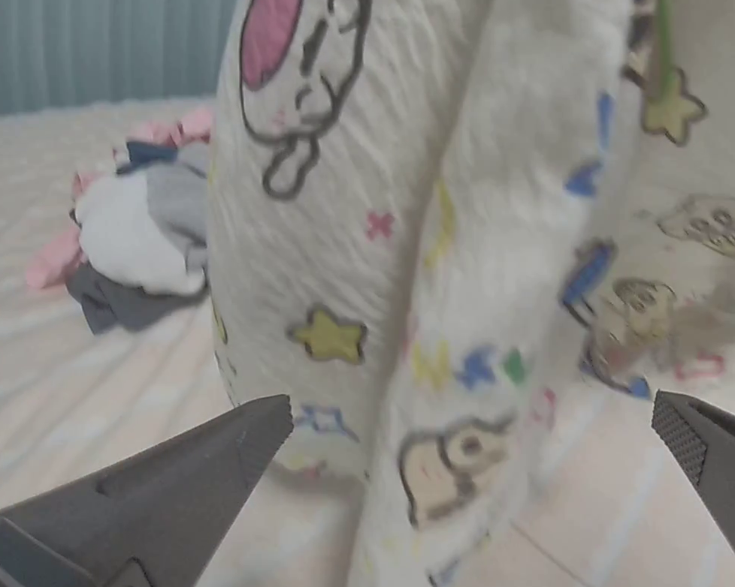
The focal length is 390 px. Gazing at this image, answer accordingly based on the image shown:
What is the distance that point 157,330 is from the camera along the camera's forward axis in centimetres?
37.0

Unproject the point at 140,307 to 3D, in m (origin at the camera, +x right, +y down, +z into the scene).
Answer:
(-0.219, 0.020, 0.371)

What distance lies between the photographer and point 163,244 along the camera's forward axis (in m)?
0.360

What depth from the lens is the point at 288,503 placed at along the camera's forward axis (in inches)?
10.44

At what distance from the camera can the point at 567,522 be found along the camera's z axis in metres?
0.249

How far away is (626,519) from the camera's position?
0.801 ft

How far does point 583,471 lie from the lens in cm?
28.1

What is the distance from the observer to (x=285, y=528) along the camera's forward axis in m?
0.251

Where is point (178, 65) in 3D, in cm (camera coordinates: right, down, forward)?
(-69.5, -73.4, 117.8)

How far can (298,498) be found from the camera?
0.269 meters

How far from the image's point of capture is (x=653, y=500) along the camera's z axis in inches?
9.90

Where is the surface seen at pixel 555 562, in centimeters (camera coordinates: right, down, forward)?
(11.4, 19.3, 22.7)
